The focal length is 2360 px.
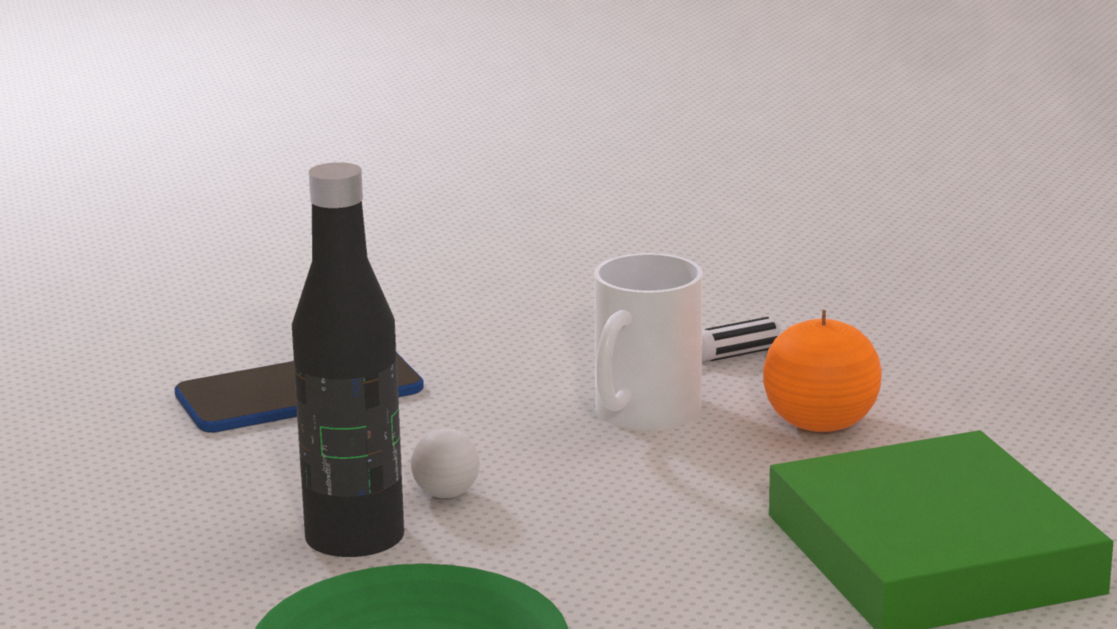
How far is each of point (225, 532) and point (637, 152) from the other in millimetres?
765

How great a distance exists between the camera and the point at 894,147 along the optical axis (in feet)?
6.868

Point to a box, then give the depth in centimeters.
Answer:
[938, 532], 134.1 centimeters

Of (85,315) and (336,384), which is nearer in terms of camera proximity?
(336,384)

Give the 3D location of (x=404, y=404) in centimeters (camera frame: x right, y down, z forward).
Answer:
(-10.4, 6.1, 160.0)

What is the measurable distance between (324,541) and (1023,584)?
1.334 ft

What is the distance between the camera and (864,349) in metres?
1.522

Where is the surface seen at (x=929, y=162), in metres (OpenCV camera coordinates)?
(0.323, -0.132, 2.053)

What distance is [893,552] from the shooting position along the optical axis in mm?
1319

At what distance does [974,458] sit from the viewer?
142.8 centimetres

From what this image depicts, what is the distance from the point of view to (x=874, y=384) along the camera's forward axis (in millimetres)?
1523

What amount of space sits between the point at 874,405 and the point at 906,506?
222mm

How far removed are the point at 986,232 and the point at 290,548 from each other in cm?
72.5

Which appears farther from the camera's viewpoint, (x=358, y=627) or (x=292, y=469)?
(x=292, y=469)

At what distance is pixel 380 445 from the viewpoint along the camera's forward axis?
4.523 feet

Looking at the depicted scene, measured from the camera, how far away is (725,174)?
203.2cm

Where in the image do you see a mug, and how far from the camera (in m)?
(648,341), 1.531 m

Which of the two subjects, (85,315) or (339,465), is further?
(85,315)

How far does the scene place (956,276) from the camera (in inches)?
70.94
